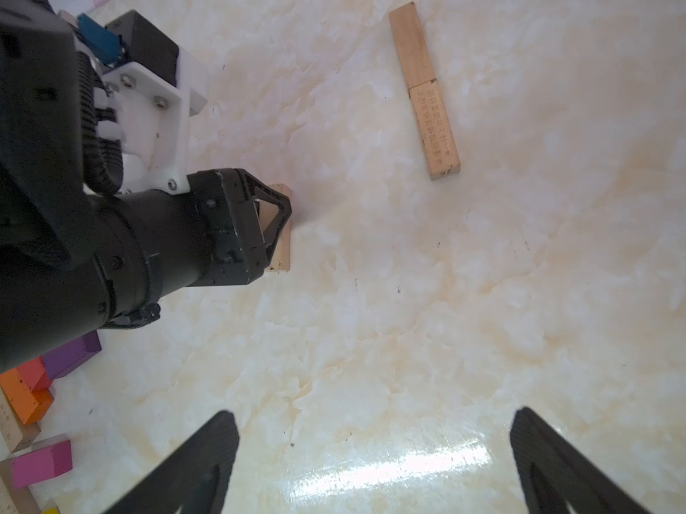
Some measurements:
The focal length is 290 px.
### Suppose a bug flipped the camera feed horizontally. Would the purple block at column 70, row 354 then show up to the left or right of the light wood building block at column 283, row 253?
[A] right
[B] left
A

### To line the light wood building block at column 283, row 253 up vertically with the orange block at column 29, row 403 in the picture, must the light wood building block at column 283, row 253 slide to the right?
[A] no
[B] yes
A

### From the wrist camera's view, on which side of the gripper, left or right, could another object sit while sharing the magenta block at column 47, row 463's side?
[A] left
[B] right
A

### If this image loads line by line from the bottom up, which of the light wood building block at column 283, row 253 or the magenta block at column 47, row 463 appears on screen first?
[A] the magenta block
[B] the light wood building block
A

